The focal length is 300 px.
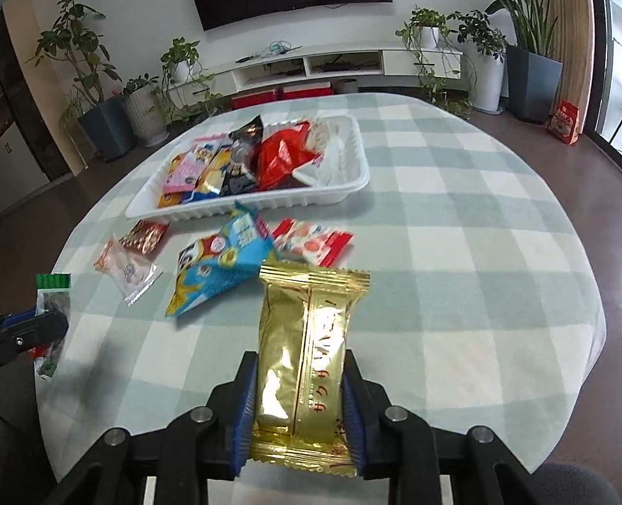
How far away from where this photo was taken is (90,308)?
9.81 inches

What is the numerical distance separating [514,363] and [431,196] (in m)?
0.173

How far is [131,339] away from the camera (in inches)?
8.50

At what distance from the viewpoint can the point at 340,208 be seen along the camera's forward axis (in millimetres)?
273

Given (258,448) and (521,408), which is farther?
(521,408)

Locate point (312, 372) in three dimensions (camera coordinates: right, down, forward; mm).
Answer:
(1, 40, 95)

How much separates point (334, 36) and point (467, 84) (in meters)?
0.920

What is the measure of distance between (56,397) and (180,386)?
156 mm

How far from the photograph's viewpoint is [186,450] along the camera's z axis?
0.054 metres

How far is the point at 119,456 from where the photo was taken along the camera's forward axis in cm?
4.7

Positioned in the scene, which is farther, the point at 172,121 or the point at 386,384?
the point at 172,121

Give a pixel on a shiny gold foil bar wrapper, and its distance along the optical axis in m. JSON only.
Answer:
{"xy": [308, 336], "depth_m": 0.100}

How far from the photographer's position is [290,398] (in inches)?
3.56

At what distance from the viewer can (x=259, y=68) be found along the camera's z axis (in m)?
1.750

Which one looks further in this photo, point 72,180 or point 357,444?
point 72,180

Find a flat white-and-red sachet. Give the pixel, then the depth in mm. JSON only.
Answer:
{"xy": [313, 245], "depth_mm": 223}

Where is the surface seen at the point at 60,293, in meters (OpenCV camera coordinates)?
(-0.181, 0.024, 0.155)

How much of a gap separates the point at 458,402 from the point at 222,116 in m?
0.595

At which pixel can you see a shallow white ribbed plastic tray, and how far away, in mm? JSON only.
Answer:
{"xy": [339, 192], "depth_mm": 246}

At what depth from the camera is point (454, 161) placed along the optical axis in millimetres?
309
